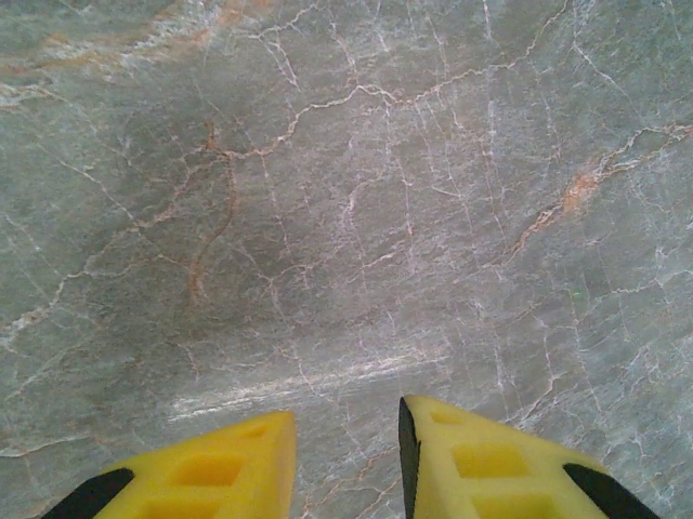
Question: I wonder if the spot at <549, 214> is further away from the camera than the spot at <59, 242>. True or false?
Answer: True.

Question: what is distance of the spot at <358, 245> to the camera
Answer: Around 0.120 m.

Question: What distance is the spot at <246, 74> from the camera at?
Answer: Around 0.098 m.

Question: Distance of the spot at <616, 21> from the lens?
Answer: Around 0.127 m.

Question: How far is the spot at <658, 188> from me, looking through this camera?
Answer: Around 0.152 m.

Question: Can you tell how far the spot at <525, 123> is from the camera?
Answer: Around 0.126 m.

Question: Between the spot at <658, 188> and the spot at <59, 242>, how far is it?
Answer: Around 0.188 m.

